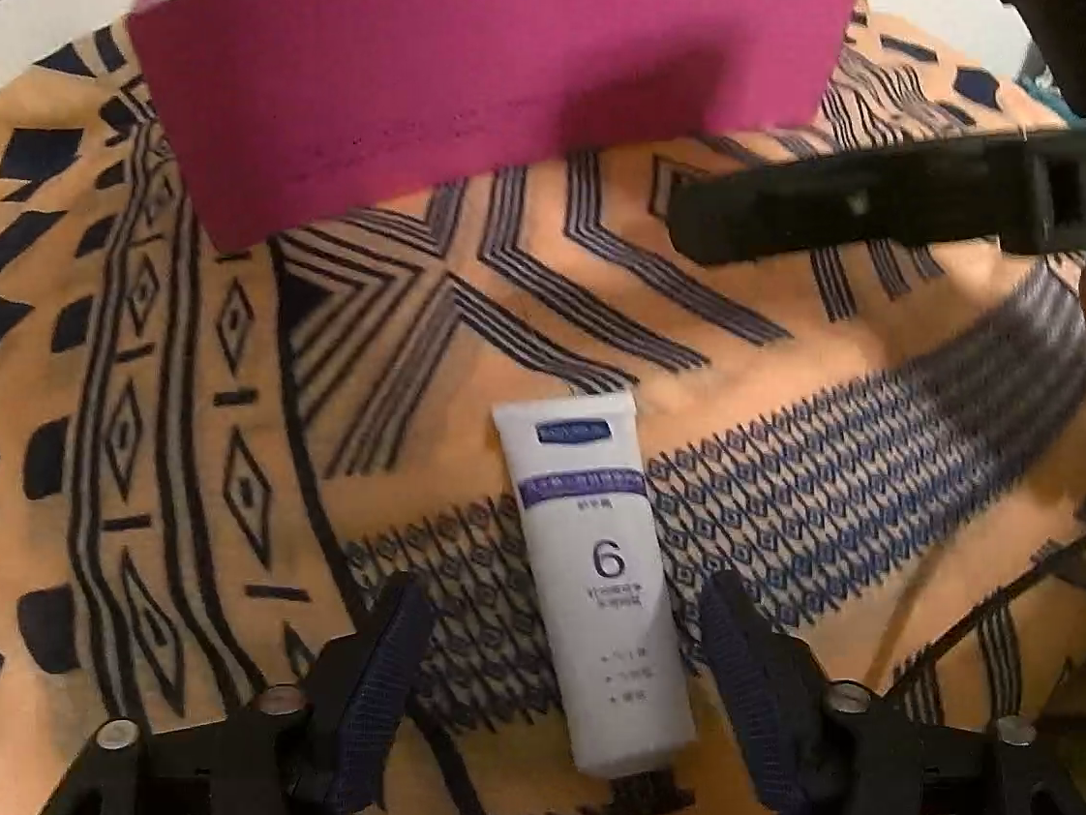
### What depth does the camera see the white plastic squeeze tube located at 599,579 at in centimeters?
11.9 centimetres

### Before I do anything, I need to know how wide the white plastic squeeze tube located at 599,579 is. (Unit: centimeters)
2.8 centimetres

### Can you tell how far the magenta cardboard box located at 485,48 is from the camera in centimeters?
17.3 centimetres

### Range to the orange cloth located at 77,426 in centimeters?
15.1 centimetres

